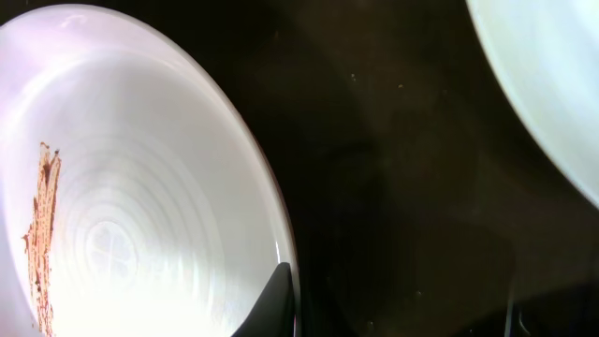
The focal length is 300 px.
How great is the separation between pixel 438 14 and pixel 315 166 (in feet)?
0.186

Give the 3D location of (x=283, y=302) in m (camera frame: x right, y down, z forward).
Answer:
(-0.003, 0.031, 0.069)

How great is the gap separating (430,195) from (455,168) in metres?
0.010

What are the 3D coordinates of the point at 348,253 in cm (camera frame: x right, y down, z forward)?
(1.7, 2.8, 9.9)

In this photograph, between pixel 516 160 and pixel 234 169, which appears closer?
pixel 516 160

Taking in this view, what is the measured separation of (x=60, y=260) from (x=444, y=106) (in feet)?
0.585

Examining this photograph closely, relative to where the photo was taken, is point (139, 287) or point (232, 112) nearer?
point (232, 112)

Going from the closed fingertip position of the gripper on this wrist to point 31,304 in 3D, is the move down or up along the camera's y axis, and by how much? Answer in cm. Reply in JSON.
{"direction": "down", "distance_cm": 3.7}

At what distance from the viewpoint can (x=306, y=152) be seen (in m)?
0.100

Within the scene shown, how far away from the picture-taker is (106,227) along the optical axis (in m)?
0.132

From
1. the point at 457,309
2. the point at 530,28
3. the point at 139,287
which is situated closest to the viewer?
the point at 530,28

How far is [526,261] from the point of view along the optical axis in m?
0.082

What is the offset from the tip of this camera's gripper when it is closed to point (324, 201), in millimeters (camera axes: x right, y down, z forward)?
(9, -24, 5)

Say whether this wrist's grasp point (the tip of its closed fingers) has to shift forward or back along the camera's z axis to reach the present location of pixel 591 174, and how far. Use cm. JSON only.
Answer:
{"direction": "back", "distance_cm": 3.8}

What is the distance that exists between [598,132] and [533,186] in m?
0.024

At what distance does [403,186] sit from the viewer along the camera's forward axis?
3.62 inches

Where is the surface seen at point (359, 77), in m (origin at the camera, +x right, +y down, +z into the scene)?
(0.020, -0.028, 0.094)

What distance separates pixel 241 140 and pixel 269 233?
0.033 metres

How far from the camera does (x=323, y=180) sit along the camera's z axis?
0.100 meters

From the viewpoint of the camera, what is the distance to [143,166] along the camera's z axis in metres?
0.121

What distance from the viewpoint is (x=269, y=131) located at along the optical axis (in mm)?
104

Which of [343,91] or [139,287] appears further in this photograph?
[139,287]

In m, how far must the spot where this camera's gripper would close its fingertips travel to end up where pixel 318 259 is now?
0.011

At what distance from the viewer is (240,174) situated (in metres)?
0.105

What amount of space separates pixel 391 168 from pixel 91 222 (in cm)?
13.1

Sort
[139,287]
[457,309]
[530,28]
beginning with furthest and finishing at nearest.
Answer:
[139,287], [457,309], [530,28]

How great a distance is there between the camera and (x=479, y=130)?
0.275ft
